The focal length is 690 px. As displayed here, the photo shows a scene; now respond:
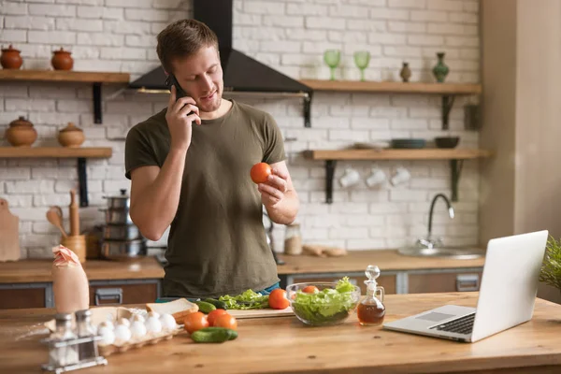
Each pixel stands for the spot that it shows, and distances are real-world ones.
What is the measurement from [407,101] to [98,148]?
2.04 metres

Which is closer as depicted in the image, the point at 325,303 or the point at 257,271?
the point at 325,303

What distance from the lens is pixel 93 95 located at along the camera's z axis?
4109mm

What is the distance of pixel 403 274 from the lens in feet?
12.8

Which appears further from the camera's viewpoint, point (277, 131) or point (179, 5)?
point (179, 5)

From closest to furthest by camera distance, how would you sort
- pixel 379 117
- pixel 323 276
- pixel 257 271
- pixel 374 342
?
pixel 374 342
pixel 257 271
pixel 323 276
pixel 379 117

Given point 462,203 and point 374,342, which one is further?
point 462,203

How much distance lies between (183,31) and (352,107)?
2.34m

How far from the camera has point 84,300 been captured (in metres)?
1.95

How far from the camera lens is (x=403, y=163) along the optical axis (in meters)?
4.65

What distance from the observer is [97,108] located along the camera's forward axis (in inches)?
163

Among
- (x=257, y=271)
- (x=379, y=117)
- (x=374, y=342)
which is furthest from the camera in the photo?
(x=379, y=117)

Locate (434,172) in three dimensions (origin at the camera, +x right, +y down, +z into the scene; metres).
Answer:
(1.05, -0.10, 4.71)

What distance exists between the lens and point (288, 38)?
441cm

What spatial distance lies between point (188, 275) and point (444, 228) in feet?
8.91

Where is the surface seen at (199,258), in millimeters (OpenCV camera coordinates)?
(-284, 251, 2424)

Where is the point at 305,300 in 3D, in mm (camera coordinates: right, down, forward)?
(70, 320, 1944)

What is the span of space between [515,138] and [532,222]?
1.72 ft

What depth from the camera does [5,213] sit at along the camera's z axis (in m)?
3.92

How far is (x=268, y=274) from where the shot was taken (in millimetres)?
2482

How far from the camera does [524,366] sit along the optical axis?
1.74 m

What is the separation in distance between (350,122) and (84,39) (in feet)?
5.71

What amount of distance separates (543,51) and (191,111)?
276 centimetres
